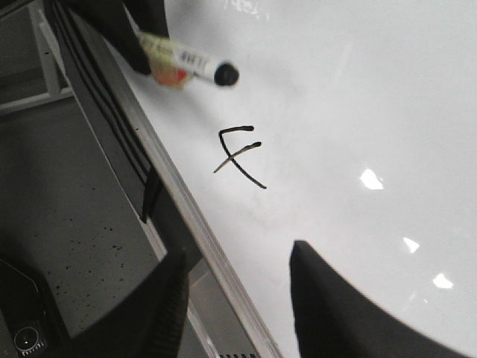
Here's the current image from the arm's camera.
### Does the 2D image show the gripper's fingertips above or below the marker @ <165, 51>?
below

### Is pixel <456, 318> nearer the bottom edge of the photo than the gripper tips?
yes

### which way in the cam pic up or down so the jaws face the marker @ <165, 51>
up

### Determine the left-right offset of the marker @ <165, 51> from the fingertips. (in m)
left by 0.045 m

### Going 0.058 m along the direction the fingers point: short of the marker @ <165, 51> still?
yes

